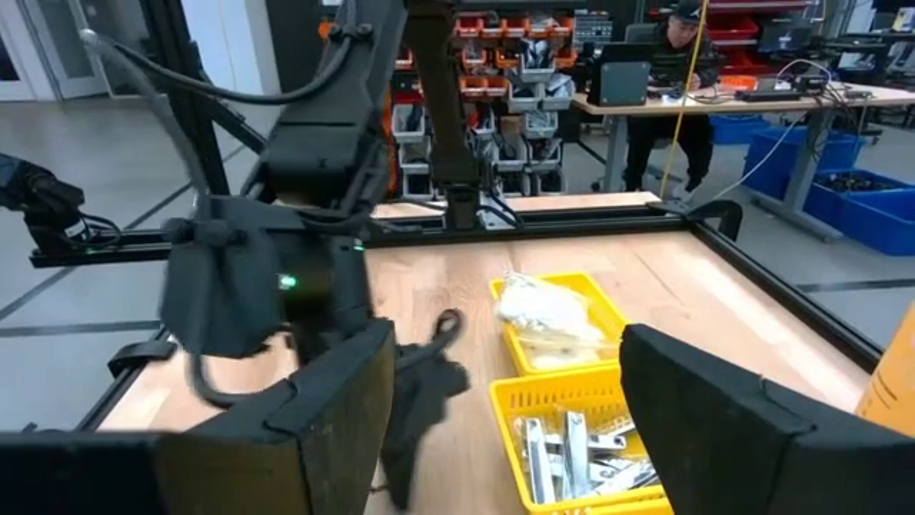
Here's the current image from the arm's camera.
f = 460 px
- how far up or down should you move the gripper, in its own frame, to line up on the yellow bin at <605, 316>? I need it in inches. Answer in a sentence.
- In the end effector's frame, the vertical correction needed to align with the yellow bin at <605, 316> is 6.3 inches down.
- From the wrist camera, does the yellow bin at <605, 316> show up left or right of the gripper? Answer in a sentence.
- For alignment with the yellow bin at <605, 316>, the direction of travel is right.
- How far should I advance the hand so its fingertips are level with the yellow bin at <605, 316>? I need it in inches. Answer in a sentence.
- Along where the gripper points, the separation between its tips and the yellow bin at <605, 316> is 12.5 inches.
